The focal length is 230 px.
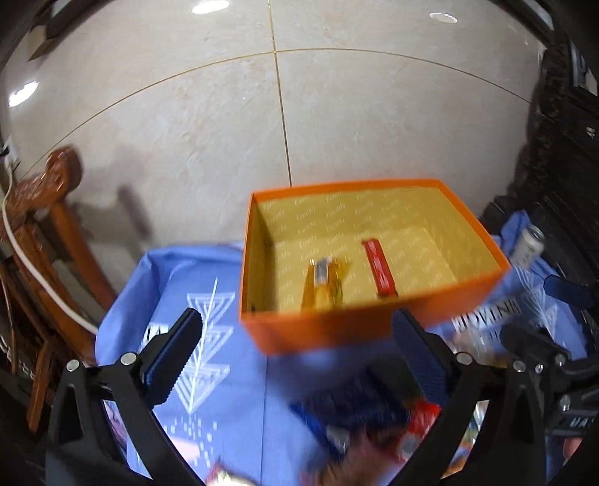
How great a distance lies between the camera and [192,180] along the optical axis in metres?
0.332

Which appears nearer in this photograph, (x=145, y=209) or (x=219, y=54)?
(x=219, y=54)

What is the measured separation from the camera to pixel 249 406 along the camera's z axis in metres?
0.231

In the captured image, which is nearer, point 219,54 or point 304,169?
point 219,54

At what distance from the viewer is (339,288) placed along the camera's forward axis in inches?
13.22

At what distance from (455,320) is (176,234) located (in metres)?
0.508

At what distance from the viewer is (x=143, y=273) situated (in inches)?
13.23

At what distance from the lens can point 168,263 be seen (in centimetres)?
38.0

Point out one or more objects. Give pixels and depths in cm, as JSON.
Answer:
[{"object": "yellow packet", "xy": [324, 284], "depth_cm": 30.7}, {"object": "orange box", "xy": [337, 329], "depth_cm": 22.9}, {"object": "red bar", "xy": [380, 267], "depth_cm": 35.1}]

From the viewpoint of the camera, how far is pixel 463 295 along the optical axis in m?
0.219

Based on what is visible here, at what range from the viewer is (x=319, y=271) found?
1.052 ft

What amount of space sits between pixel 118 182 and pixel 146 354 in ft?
1.272

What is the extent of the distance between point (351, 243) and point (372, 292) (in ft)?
0.355

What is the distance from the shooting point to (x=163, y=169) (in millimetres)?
310

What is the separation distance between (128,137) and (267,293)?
1.105 feet

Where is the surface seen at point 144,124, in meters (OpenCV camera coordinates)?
(-0.225, -0.182, 0.252)

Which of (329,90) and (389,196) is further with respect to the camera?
(389,196)

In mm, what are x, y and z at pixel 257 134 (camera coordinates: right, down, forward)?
(-55, -157, 295)
